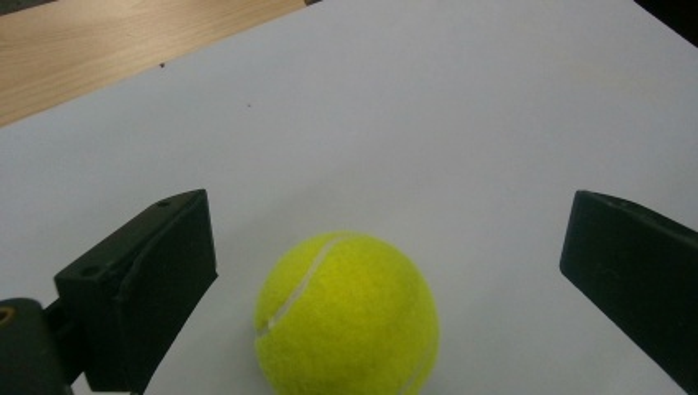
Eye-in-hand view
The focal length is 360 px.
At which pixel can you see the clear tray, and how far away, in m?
clear tray not found
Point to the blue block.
blue block not visible
What's the camera's distance to point 438,262? Give it in m. A rough figure will do. Just the number.
0.19
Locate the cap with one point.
cap not found
How far into the scene is point 364,219, counting from the camera? Give it in m. A rough figure will do. Just the number.
0.19
At which pixel can you see the fuzzy yellow-green tennis ball, and how far away, in m?
346,316, 0.10m
